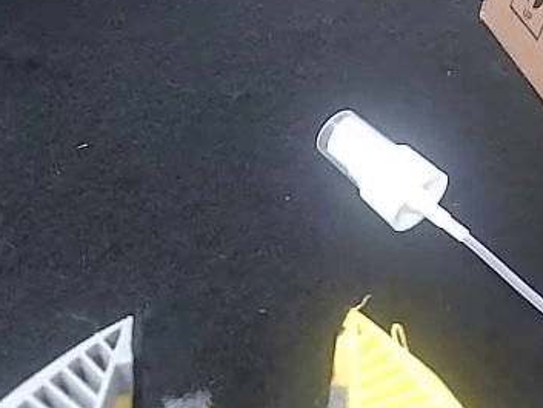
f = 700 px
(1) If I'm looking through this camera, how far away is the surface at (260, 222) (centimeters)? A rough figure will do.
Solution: 22 centimeters
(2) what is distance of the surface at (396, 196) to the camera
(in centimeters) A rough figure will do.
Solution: 20 centimeters
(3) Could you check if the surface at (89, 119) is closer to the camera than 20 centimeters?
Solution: no
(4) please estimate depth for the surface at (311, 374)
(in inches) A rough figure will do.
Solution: 7 inches
